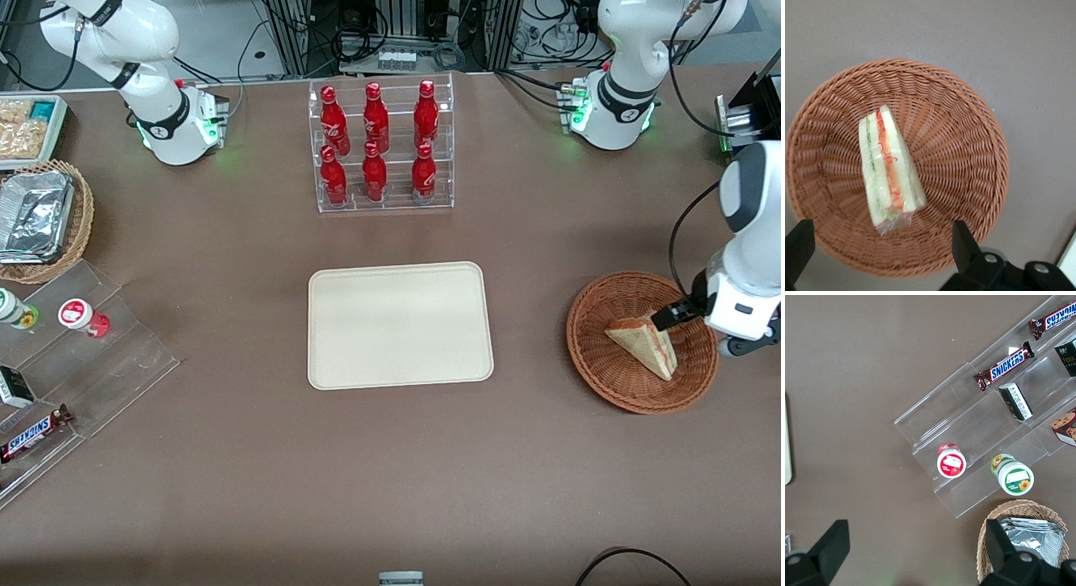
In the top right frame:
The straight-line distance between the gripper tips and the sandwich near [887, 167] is 9.9 cm.
